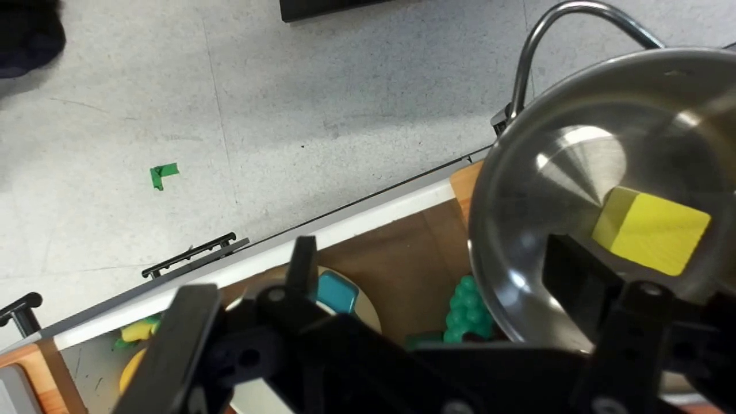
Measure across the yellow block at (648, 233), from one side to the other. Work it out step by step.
Real size ≈ 3.4 cm
Edges: (638, 264), (661, 197)
Size in pixels = sqrt((661 - 638)^2 + (264 - 197)^2) = 71 px
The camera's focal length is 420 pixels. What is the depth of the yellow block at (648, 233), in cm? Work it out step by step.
Distance = focal length * real size / size in pixels = 420 * 3.4 / 71 = 20.1 cm
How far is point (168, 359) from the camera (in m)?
0.08
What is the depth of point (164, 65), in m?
0.92
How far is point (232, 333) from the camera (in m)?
0.10
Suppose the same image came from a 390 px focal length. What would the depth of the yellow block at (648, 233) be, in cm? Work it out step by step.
Distance = focal length * real size / size in pixels = 390 * 3.4 / 71 = 18.7 cm
